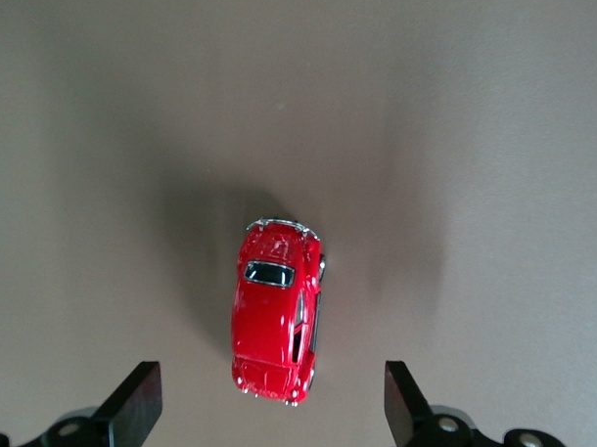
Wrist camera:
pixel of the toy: <275, 314>
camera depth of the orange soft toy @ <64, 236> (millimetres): not in this picture
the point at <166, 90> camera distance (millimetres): 214
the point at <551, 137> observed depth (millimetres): 168
